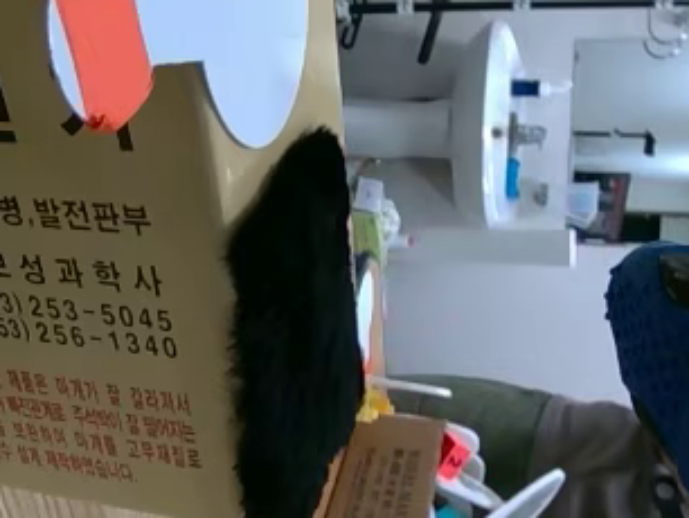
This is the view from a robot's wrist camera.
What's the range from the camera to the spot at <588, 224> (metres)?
Around 2.606 metres.

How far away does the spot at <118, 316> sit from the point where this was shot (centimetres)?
Around 21.0 centimetres.

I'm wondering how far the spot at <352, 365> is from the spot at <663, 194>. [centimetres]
Around 277.2 centimetres.

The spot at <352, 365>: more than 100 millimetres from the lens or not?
Yes.

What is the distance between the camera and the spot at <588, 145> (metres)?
Around 2.891 metres.

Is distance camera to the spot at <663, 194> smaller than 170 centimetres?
No.

